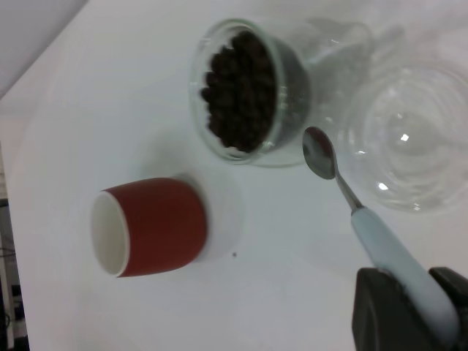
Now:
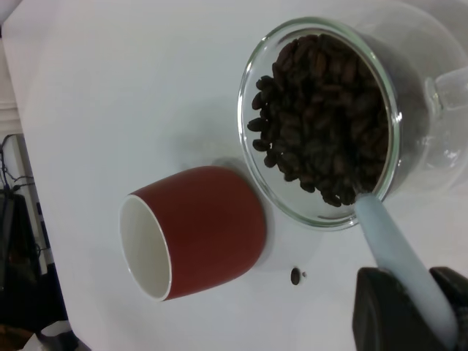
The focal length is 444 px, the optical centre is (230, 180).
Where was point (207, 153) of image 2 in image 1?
[164, 171]
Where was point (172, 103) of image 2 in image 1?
[138, 136]
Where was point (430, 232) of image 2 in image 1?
[311, 192]
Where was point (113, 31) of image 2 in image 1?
[94, 88]
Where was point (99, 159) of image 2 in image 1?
[75, 199]
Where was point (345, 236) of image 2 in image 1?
[261, 212]
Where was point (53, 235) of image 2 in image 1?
[25, 286]
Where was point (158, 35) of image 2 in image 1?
[129, 86]
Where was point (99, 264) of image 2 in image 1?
[68, 301]
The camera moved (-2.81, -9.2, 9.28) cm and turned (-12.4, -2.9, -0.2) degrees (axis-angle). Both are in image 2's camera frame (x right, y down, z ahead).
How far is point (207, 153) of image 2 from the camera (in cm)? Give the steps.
In image 1: (164, 171)
Lens distortion: small
Corrected for the turn = (164, 171) rotated by (12.4, 2.9, 0.2) degrees = (186, 73)
Disparity in y = 73 - 153 = -80 px
Pixels from centre = 73 - 180 = -107 px
Depth = (focal length × move down - pixels from centre × move ahead) / disparity = (444 × (-9.2) - (-107) × 9.28) / (-80) = (-4084.8 - (-992.96)) / (-80) = -3091.84 / (-80) = 38.6 cm
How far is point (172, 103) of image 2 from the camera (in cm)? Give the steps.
In image 1: (138, 136)
Lens distortion: small
Corrected for the turn = (138, 136) rotated by (12.4, 2.9, 0.2) degrees = (158, 36)
Disparity in y = 36 - 103 = -67 px
Pixels from centre = 36 - 180 = -144 px
Depth = (focal length × move down - pixels from centre × move ahead) / disparity = (444 × (-9.2) - (-144) × 9.28) / (-67) = (-4084.8 - (-1336.32)) / (-67) = -2748.48 / (-67) = 41.0 cm
